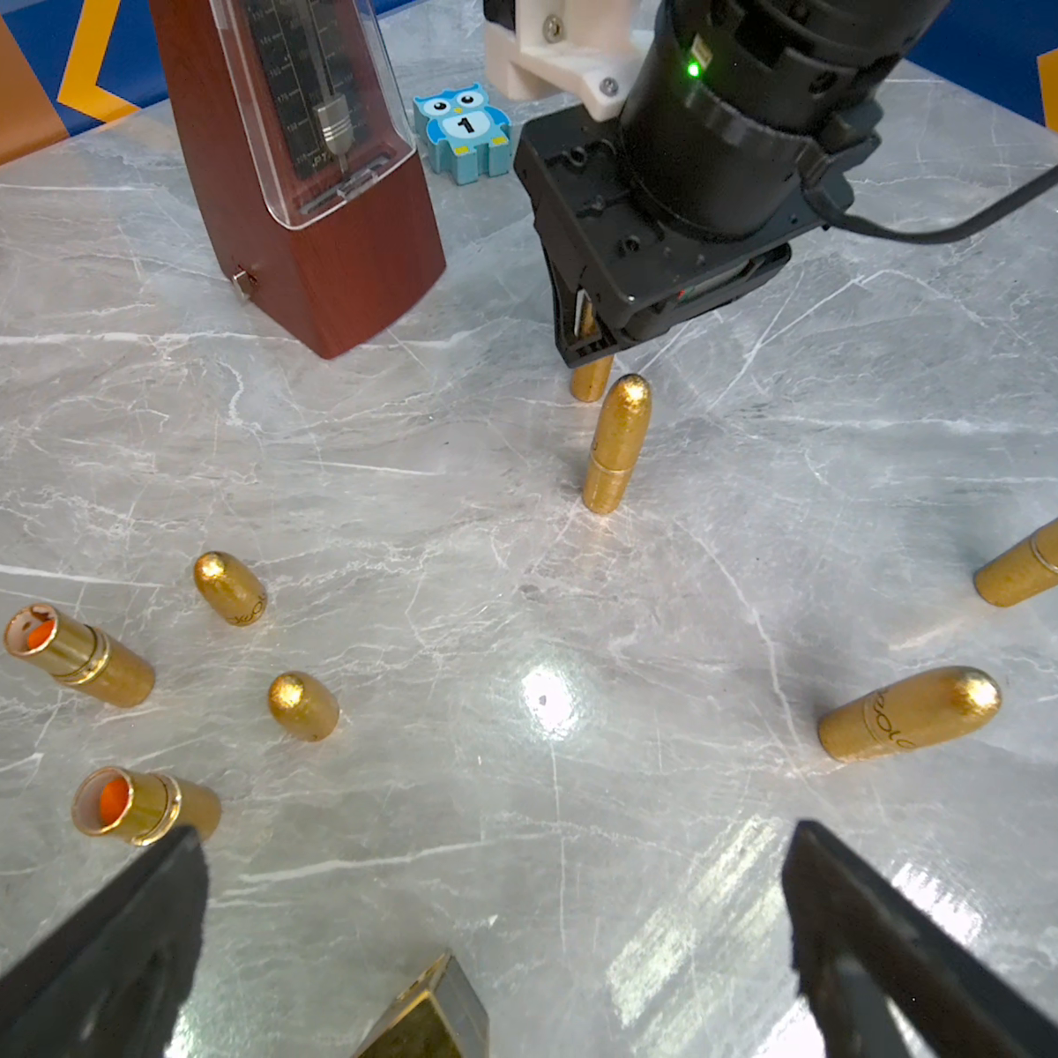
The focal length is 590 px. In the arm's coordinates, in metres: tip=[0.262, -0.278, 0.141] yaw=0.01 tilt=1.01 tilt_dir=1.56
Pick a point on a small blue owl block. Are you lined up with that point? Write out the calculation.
Small blue owl block: pixel (463, 134)
Spot straight below the gripper: (491, 876)
Offset right in the picture ≈ -0.019 m
Offset up in the picture ≈ 0.377 m
Picture right, in the arm's axes = (cos(yaw), sin(yaw)) = (cos(0.01), sin(0.01)) = (1.000, 0.010)
Picture up, in the arm's axes = (-sin(yaw), cos(yaw)) = (-0.010, 1.000)
Move = offset right * picture right + offset up * picture up = -0.019 * (1.000, 0.010) + 0.377 * (-0.010, 1.000) = (-0.023, 0.377) m
Target = tip + move = (0.262, -0.278) + (-0.023, 0.377) = (0.239, 0.099) m
Length of the move = sqrt((-0.023)^2 + 0.377^2) = 0.378 m
Lined up (within 0.02 m)? 0.378 >= 0.02, so no
